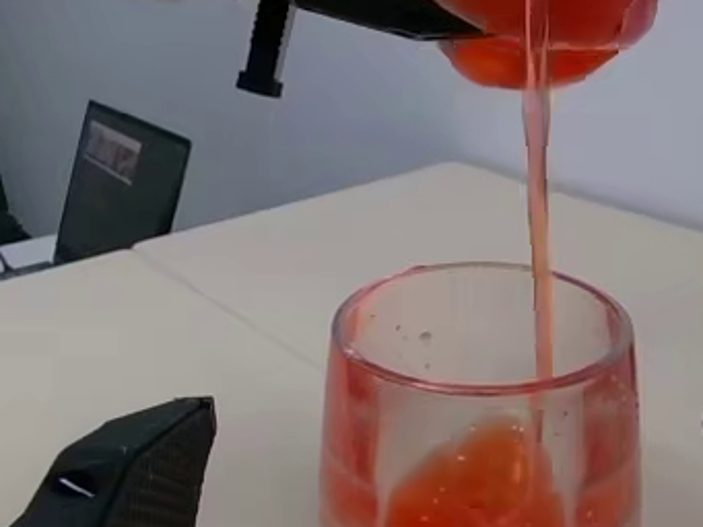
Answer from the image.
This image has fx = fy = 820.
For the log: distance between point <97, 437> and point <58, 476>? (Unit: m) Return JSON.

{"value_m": 0.009}

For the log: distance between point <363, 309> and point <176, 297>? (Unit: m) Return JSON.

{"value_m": 0.437}

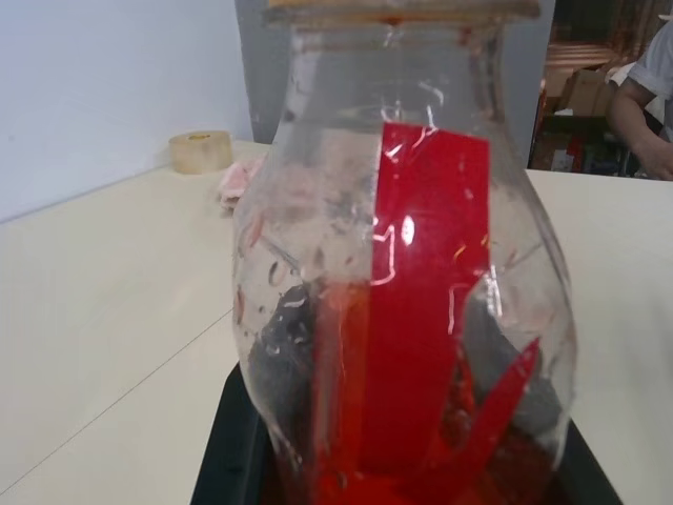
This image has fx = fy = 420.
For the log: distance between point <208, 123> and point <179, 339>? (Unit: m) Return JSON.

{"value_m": 0.559}

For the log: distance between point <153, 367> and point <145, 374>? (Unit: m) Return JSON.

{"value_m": 0.007}

